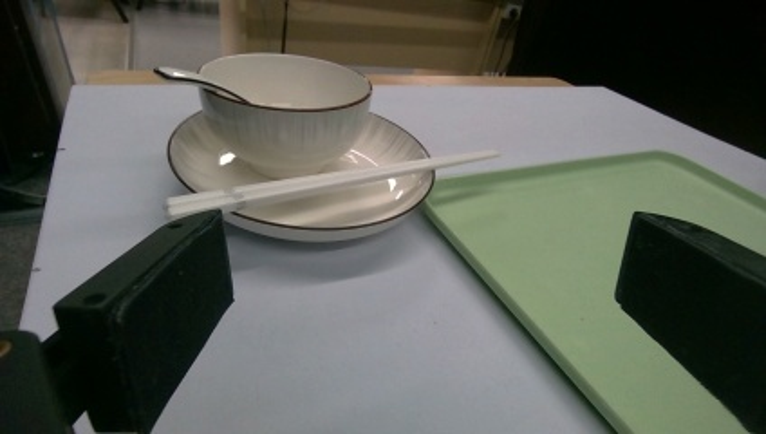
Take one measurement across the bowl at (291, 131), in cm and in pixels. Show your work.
Physical size ≈ 10.1 cm
Edges: (206, 115), (367, 115)
Size in the image = 367 - 206 = 161 px
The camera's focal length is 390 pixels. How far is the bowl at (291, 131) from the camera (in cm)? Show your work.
Depth = focal length * physical size / size in the image = 390 * 10.1 / 161 = 24.5 cm
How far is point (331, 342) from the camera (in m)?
0.194
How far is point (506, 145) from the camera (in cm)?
41.5
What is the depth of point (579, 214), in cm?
32.3
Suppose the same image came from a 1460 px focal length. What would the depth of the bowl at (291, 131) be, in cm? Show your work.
Depth = focal length * physical size / size in the image = 1460 * 10.1 / 161 = 91.6 cm
